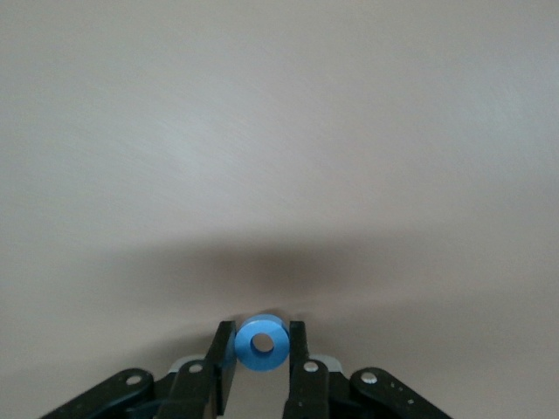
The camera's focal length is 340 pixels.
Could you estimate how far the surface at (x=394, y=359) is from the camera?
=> It's roughly 7 inches from the lens.
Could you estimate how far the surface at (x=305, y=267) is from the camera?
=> It's roughly 7 inches from the lens.
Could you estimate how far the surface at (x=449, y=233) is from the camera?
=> It's roughly 7 inches from the lens.
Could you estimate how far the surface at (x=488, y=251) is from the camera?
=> It's roughly 8 inches from the lens.
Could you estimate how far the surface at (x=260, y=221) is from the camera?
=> It's roughly 7 inches from the lens.
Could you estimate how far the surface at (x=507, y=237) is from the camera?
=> It's roughly 8 inches from the lens.
